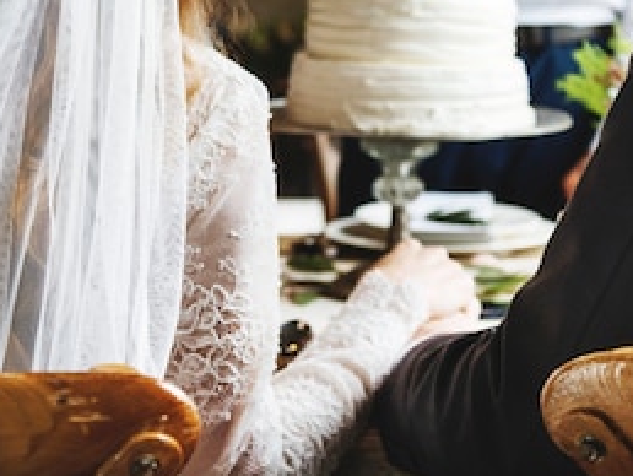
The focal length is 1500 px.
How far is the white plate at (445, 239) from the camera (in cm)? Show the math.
Edges: (327, 237), (551, 233)
Physical size ≈ 34.2 cm
Size in the image = sqrt((551 - 327)^2 + (237 - 233)^2) = 224 px
Distance = focal length * physical size / size in the image = 1500 * 34.2 / 224 = 229.0 cm
